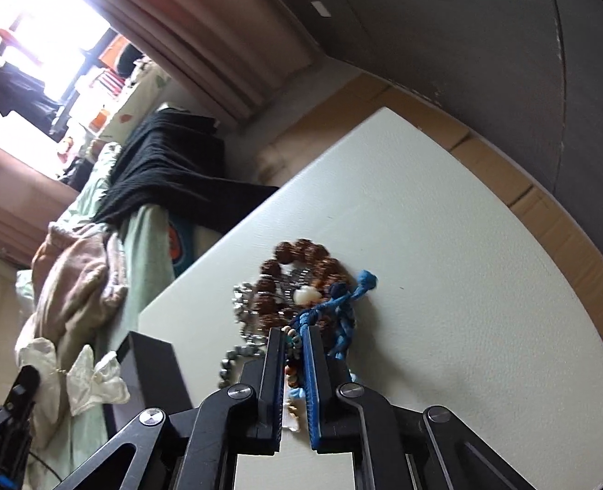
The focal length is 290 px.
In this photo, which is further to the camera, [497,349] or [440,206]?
[440,206]

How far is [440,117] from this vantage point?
0.74 m

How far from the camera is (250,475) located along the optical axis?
0.16 m

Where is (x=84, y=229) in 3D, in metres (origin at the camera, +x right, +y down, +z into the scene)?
(-0.541, -0.050, 0.563)

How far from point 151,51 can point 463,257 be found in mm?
1459

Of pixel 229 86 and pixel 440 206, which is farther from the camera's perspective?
pixel 229 86

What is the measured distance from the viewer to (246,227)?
11.69 inches

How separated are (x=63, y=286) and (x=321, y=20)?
1314 millimetres

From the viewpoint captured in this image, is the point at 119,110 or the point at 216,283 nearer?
the point at 216,283

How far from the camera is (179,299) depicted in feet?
1.03

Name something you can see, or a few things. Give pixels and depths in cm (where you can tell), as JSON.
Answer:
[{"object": "blue braided bracelet", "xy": [343, 311]}, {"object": "silver chain", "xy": [240, 301]}, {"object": "white desk", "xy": [448, 269], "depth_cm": 15.7}]

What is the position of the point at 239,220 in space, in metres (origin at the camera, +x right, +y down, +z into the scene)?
(-0.181, -0.071, 0.818)

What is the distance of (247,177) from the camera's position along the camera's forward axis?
3.924ft

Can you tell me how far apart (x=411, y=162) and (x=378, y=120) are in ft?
0.23

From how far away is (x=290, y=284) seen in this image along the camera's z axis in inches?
8.50

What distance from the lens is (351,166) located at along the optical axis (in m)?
0.24

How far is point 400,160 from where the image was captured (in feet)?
0.70

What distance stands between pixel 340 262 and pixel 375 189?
0.212ft
